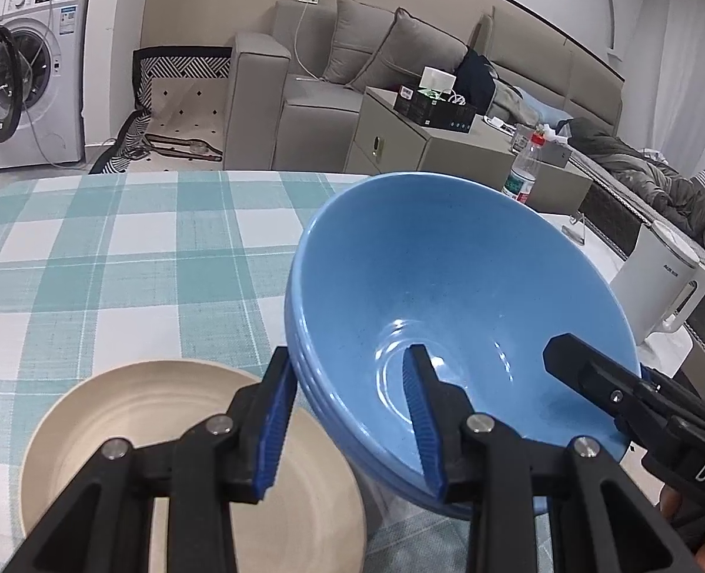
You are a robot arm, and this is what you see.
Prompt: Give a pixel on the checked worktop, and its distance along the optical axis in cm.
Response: (118, 248), 32cm

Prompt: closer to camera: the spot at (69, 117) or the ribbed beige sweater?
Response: Ribbed beige sweater not found

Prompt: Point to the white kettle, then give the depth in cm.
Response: (661, 282), 49cm

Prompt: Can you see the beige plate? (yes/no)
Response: Yes

